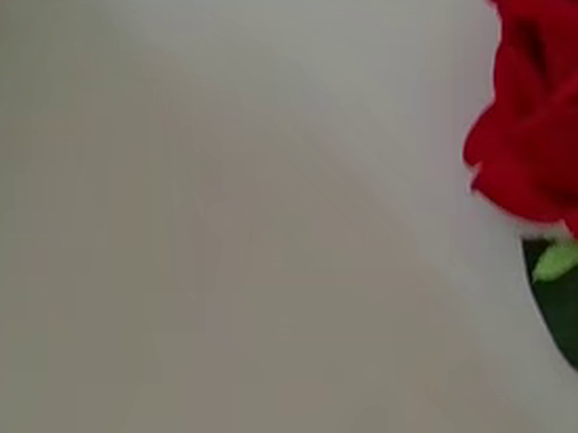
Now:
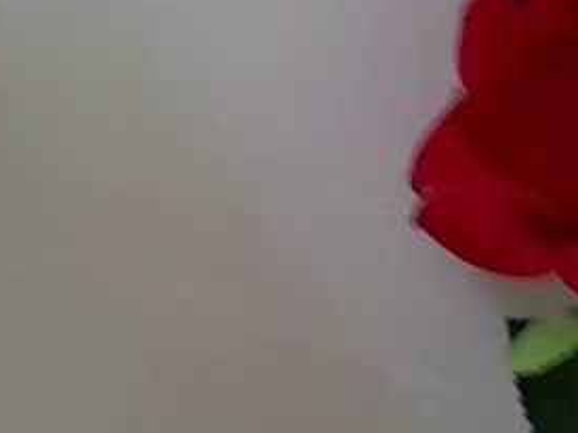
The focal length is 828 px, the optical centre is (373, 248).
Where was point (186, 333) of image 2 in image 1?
[327, 257]
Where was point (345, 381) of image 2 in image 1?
[425, 281]
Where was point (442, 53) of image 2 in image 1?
[483, 78]
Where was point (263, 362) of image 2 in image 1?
[375, 272]
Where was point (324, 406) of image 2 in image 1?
[412, 297]
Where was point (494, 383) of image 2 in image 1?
[515, 278]
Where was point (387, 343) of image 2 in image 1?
[450, 257]
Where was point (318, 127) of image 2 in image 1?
[407, 127]
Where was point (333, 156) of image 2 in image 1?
[416, 145]
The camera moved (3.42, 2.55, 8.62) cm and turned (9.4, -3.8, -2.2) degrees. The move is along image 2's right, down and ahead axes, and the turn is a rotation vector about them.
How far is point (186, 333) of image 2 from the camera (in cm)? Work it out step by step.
In image 1: (327, 257)
Lens distortion: small
With the camera's turn undone = (327, 257) rotated by (-9.4, 3.8, 2.2) degrees = (379, 393)
Parallax in x = 379 - 186 = 193 px
Pixels from centre = 379 - 373 = 6 px
Depth = (focal length × move right - pixels from centre × move ahead) / parallax = (828 × 3.42 - 6 × 8.62) / 193 = (2831.76 - 51.72) / 193 = 2780.04 / 193 = 14.4 cm
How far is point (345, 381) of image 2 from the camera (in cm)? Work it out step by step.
In image 1: (425, 281)
Lens distortion: small
With the camera's turn undone = (425, 281) rotated by (-9.4, 3.8, 2.2) degrees = (478, 423)
Parallax in x = 478 - 345 = 133 px
Pixels from centre = 478 - 373 = 105 px
Depth = (focal length × move right - pixels from centre × move ahead) / parallax = (828 × 3.42 - 105 × 8.62) / 133 = (2831.76 - 905.1) / 133 = 1926.66 / 133 = 14.5 cm
